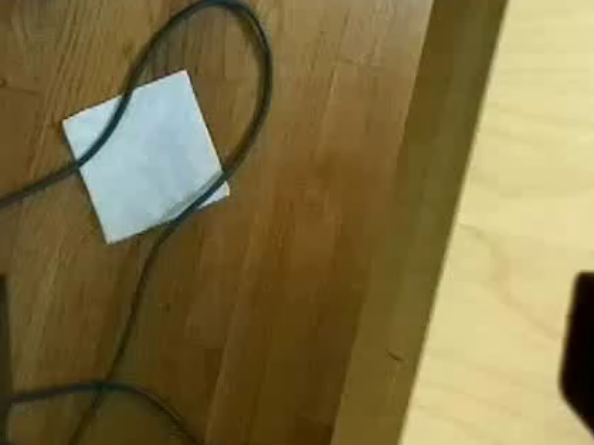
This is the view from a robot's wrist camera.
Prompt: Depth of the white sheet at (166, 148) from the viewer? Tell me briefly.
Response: The white sheet at (166, 148) sits 45.7 in from the camera.

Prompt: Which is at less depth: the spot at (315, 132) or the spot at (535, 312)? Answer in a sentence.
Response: Between the spot at (315, 132) and the spot at (535, 312), the lens is nearest to the spot at (535, 312).

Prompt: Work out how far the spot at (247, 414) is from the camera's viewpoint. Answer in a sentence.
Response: The distance between the lens and the spot at (247, 414) is 49.9 in.

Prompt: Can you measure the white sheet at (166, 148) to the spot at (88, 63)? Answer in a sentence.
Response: The distance of the white sheet at (166, 148) from the spot at (88, 63) is about 5.1 in.

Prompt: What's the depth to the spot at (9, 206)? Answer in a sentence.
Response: The spot at (9, 206) has a depth from the camera of 44.3 in.

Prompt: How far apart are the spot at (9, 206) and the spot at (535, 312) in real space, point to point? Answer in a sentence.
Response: The spot at (9, 206) and the spot at (535, 312) sit about 32.8 in from each other.

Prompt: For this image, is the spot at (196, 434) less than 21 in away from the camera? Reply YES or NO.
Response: NO.

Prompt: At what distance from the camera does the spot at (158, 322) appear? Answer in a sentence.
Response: The spot at (158, 322) appears at a camera distance of 47.5 in.

